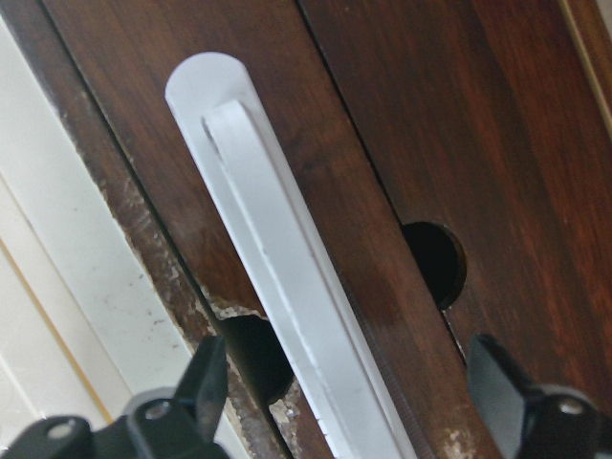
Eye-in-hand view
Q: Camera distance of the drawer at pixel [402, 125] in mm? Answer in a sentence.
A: The drawer at pixel [402, 125] lies at roughly 172 mm from the camera.
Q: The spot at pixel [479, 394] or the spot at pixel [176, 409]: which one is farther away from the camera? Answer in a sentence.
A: Of the pair the spot at pixel [479, 394] and the spot at pixel [176, 409], the one farther out is the spot at pixel [479, 394].
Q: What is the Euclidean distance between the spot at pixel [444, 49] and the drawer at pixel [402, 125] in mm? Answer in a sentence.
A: The drawer at pixel [402, 125] lies at a distance from the spot at pixel [444, 49] of about 34 mm.
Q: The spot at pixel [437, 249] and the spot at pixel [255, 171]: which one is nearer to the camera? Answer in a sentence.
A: Checking the spot at pixel [437, 249] against the spot at pixel [255, 171], the one with less depth is the spot at pixel [255, 171].
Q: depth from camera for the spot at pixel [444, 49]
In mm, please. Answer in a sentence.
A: The spot at pixel [444, 49] has a depth from the camera of 172 mm.
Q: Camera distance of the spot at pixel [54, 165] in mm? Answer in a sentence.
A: The spot at pixel [54, 165] lies at roughly 158 mm from the camera.
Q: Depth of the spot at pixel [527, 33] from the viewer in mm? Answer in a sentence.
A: In camera coordinates, the spot at pixel [527, 33] has a depth of 176 mm.
